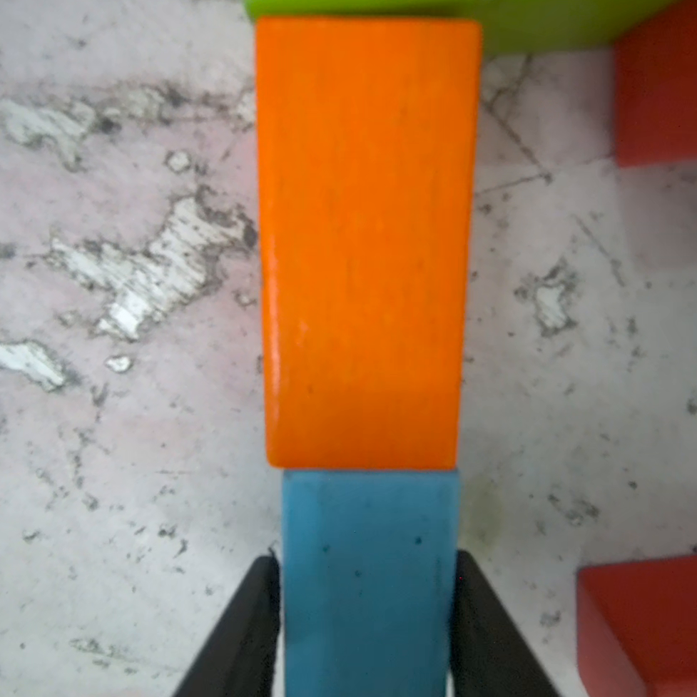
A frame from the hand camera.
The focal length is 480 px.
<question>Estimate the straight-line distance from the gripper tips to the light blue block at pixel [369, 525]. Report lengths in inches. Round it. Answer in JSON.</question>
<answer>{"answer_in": 1}</answer>
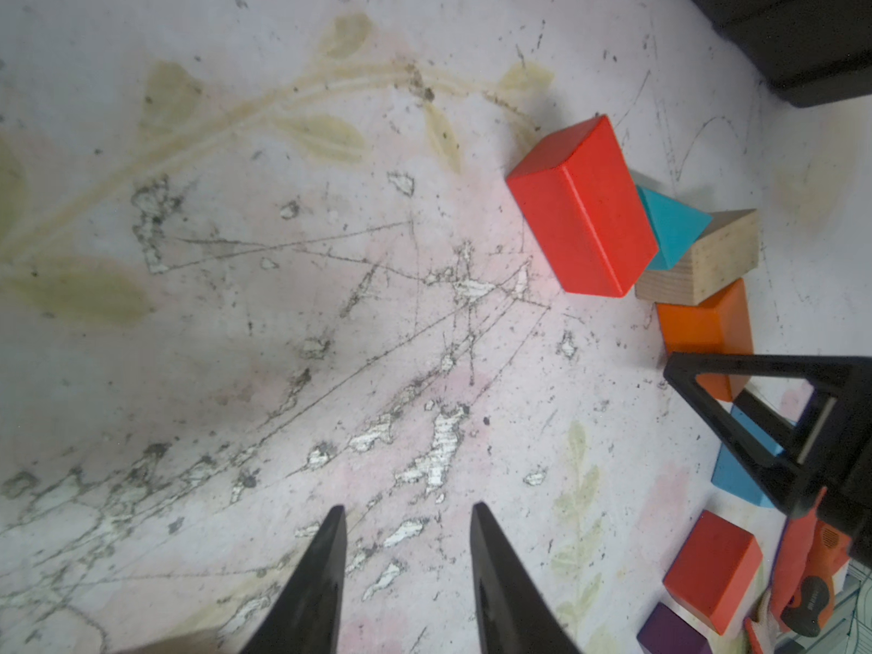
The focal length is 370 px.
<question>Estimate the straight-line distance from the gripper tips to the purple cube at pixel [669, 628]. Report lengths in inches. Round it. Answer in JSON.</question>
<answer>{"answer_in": 11}</answer>
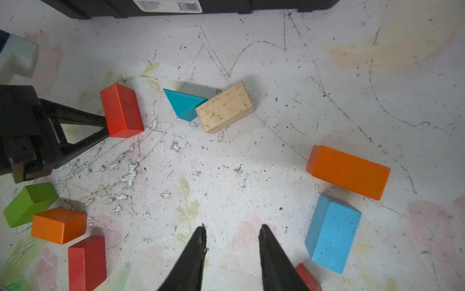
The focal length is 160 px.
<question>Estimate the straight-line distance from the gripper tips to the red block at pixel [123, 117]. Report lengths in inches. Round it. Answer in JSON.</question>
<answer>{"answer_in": 8}</answer>
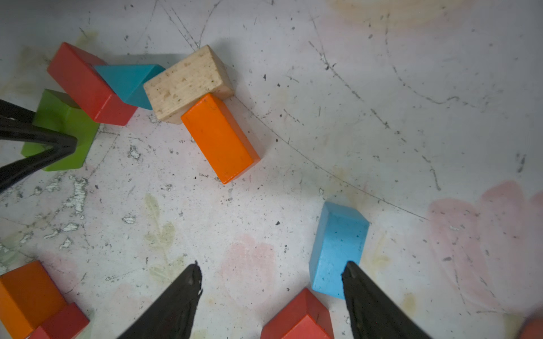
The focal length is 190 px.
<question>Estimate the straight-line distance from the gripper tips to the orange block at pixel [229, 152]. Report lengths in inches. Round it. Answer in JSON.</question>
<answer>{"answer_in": 3}</answer>
